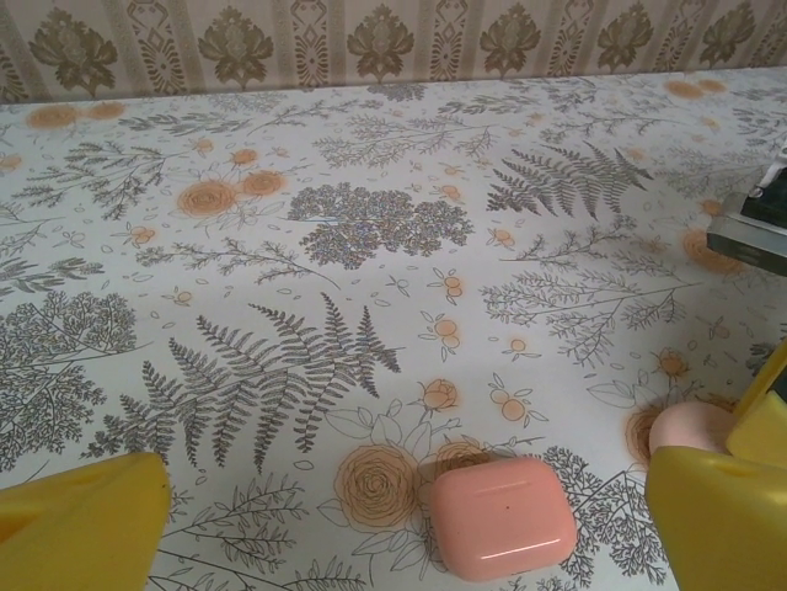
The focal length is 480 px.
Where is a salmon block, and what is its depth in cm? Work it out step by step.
Location: (503, 518)
Opposite edges: (434, 533), (568, 502)
Apparent size = √((568 - 434)² + (533 - 502)²) = 138 px
True size ≈ 5.9 cm
Depth = focal length × true size / apparent size = 480 × 5.9 / 138 = 20.5 cm
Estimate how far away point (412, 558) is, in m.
0.20
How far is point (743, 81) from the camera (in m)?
0.54
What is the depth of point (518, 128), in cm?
43.8
